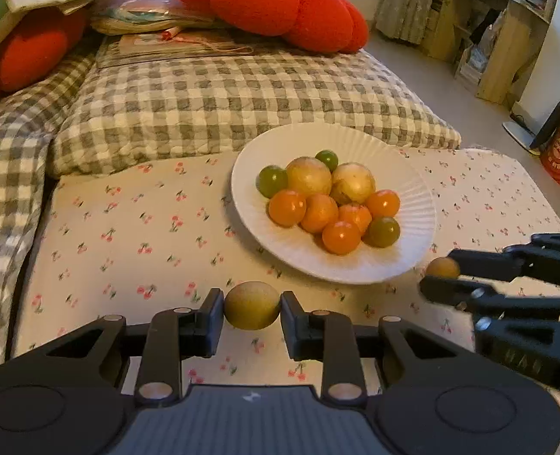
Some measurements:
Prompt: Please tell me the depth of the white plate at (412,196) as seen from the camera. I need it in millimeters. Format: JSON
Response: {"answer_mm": 333}

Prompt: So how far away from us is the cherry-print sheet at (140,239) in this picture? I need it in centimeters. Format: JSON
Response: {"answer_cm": 30}

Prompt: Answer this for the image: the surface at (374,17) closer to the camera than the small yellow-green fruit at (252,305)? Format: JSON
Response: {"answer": false}

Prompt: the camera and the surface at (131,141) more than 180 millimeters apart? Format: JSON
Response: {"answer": true}

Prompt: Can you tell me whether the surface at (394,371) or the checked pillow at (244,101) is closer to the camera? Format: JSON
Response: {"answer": "surface at (394,371)"}

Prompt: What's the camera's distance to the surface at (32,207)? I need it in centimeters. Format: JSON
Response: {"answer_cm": 26}

